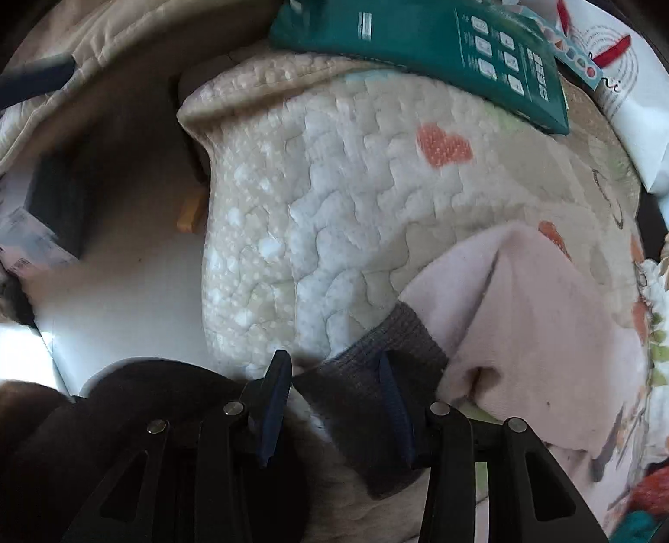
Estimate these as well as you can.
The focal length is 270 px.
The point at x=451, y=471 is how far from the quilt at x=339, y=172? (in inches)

6.2

